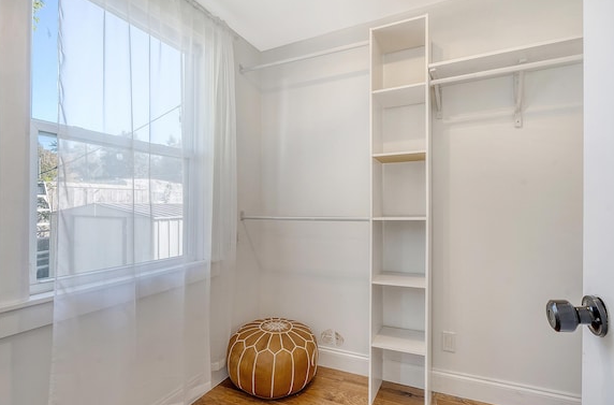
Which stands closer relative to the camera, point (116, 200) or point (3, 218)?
point (3, 218)

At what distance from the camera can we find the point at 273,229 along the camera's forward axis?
2410mm

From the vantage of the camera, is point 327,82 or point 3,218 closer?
point 3,218

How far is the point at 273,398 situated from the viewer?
177 cm

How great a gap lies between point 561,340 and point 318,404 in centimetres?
141

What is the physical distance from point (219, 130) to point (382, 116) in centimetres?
108

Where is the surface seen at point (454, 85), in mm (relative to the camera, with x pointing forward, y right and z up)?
(1888, 918, 723)

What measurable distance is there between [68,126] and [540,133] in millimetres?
2284

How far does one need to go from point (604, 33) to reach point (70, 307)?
69.4 inches

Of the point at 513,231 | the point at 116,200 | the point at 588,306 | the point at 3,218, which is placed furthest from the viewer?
the point at 513,231

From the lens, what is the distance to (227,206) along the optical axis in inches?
77.4

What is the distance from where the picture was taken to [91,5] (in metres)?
1.31

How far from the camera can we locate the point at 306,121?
7.66 feet

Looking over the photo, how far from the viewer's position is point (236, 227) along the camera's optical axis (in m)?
2.11

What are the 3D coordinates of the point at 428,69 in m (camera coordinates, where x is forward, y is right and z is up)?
(1.69, 0.67, 0.73)

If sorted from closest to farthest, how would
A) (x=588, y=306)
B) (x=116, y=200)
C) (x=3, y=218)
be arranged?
1. (x=588, y=306)
2. (x=3, y=218)
3. (x=116, y=200)

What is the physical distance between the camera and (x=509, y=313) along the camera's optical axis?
1724 mm

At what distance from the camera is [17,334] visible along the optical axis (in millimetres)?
1120

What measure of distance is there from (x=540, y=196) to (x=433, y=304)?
88 cm

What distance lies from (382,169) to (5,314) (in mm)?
1943

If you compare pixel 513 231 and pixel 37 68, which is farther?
pixel 513 231

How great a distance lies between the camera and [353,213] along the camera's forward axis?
2139mm

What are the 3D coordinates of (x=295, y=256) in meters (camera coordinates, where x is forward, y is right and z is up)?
(2.33, -0.08, -0.42)
